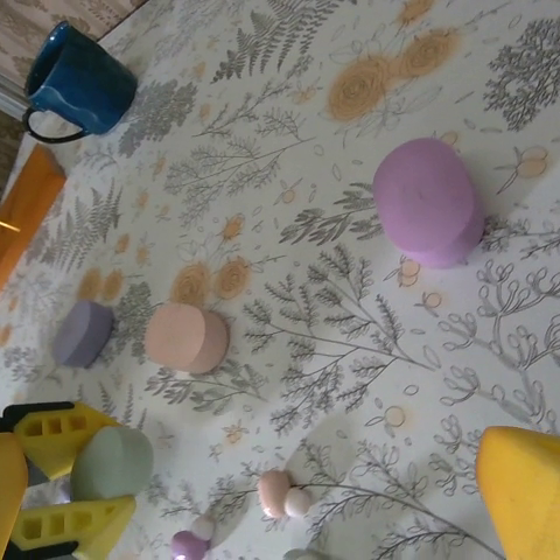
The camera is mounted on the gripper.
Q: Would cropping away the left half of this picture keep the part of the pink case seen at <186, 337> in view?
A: No
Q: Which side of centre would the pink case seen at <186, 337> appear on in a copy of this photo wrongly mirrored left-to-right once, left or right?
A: Right
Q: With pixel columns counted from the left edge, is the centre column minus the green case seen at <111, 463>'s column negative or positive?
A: Positive
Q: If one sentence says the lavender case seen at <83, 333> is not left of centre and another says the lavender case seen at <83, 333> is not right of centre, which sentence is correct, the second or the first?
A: The second
